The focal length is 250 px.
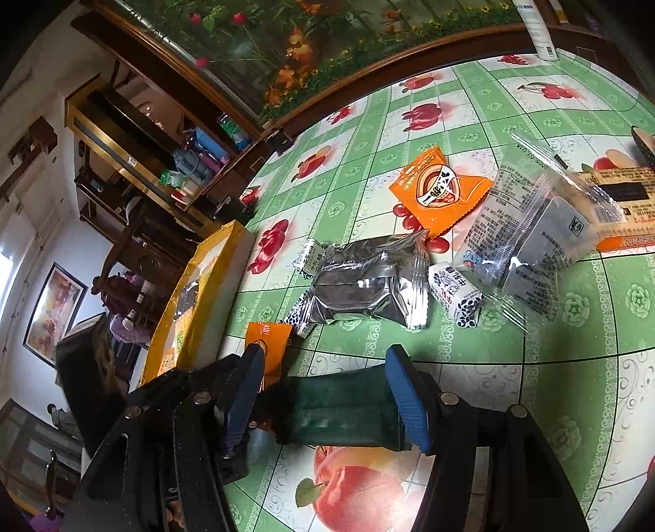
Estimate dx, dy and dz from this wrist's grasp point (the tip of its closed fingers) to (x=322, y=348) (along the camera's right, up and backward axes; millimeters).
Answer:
(-2, -12, -53)

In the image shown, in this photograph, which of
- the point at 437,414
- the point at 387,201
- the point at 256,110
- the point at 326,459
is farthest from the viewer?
the point at 256,110

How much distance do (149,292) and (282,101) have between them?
284.1 cm

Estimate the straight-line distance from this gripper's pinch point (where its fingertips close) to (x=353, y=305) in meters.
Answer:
0.040

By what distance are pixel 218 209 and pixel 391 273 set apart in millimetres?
393

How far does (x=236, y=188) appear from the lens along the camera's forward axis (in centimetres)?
154.3

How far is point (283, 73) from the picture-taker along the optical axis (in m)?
0.953

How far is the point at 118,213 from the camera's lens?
266.0 cm

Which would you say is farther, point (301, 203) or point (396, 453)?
point (301, 203)

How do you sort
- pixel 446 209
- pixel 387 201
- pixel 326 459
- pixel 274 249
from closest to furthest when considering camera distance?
pixel 326 459
pixel 446 209
pixel 387 201
pixel 274 249

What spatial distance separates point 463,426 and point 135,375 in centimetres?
446.3

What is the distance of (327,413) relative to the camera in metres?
0.131

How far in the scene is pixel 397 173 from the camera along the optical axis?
0.236 m

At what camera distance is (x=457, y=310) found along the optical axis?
116 millimetres

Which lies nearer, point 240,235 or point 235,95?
point 240,235

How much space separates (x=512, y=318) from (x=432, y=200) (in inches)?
4.44

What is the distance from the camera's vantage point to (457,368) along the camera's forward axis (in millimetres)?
115

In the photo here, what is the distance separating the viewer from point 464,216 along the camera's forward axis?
0.158 metres

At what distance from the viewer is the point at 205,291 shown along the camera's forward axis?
0.272 m

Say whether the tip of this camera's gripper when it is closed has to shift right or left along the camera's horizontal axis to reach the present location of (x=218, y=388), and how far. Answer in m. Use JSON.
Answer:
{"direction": "left", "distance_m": 0.039}

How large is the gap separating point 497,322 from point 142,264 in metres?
1.161

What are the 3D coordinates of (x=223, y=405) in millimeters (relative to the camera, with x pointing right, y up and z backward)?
(-33, -40, -70)

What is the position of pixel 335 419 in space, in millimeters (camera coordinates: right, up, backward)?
(7, -77, -127)

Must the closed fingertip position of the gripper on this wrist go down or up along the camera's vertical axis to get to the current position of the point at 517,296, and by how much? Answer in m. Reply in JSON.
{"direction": "up", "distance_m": 0.029}

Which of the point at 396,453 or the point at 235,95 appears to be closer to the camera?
the point at 396,453

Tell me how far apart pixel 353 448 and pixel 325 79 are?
1.397 metres

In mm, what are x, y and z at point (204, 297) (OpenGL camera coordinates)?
(-138, -18, -268)
